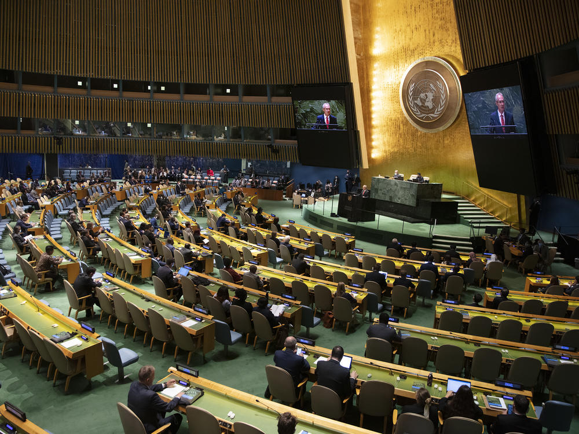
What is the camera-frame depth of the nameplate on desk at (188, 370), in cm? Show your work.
Edges: (175, 365), (199, 374)
Actual span across the view ≈ 29.8 cm
Span in the image = √((199 − 175)² + (374 − 365)²) = 26 px
Focal length ≈ 450 px
Distance from the camera = focal length × actual span / span in the image = 450 × 29.8 / 26 = 515.8 cm
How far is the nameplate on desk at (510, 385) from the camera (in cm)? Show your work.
Edges: (495, 382), (522, 387)
Actual span across the view ≈ 33.6 cm
Span in the image = √((522 − 495)² + (387 − 382)²) = 27 px
Distance from the camera = focal length × actual span / span in the image = 450 × 33.6 / 27 = 560.0 cm
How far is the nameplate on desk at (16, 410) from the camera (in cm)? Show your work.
Edges: (4, 403), (26, 418)
Actual span across the view ≈ 26.8 cm
Span in the image = √((26 − 4)² + (418 − 403)²) = 27 px
Distance from the camera = focal length × actual span / span in the image = 450 × 26.8 / 27 = 446.7 cm
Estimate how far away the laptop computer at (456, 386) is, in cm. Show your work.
Edges: (447, 382), (470, 387)
Actual span across the view ≈ 29.1 cm
Span in the image = √((470 − 447)² + (387 − 382)²) = 24 px
Distance from the camera = focal length × actual span / span in the image = 450 × 29.1 / 24 = 545.6 cm
